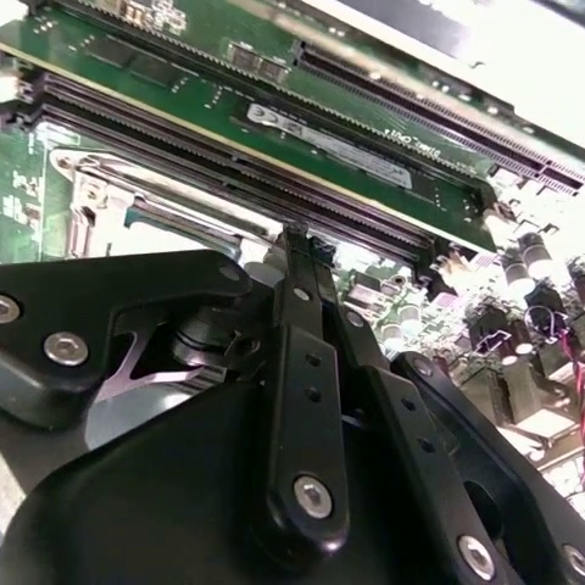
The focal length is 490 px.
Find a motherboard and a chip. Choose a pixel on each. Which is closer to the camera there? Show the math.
Motherboard: at (56, 128), depth ≈ 15.7 cm
Chip: at (107, 49), depth ≈ 11.9 cm
Compare the depths: 11.9 < 15.7
Closer: chip
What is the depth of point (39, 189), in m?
0.174
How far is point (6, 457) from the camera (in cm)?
6.5
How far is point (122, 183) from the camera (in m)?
0.161
